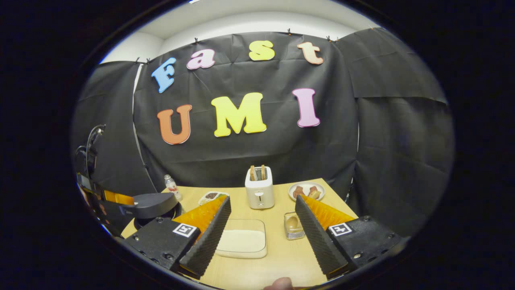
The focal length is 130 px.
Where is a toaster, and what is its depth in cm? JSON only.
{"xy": [260, 191], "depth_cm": 53.5}
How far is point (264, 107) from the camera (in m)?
0.84
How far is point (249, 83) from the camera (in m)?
0.80
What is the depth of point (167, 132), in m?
0.78
